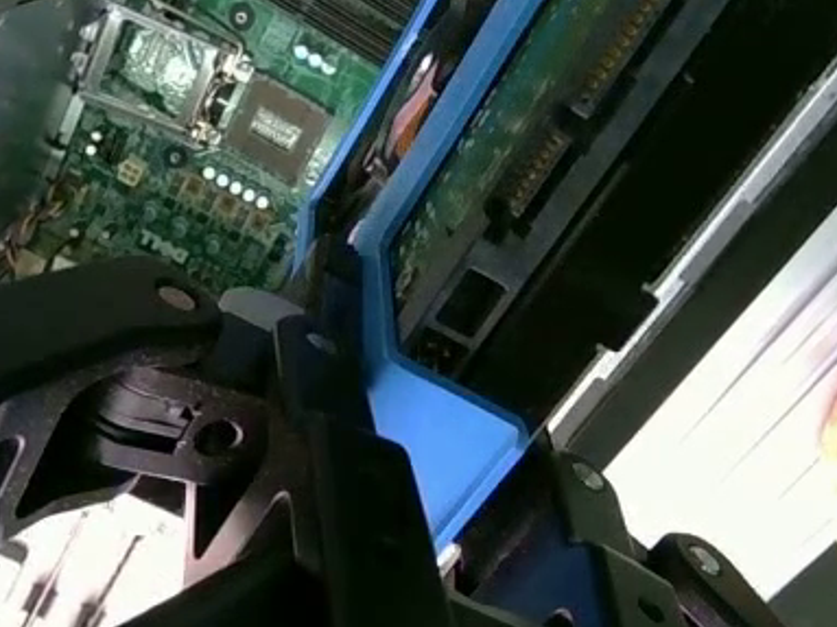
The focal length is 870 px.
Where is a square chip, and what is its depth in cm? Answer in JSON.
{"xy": [278, 127], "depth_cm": 41.7}
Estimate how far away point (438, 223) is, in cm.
14.2
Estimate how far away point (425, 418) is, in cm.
12.7
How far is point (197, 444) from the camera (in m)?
0.110
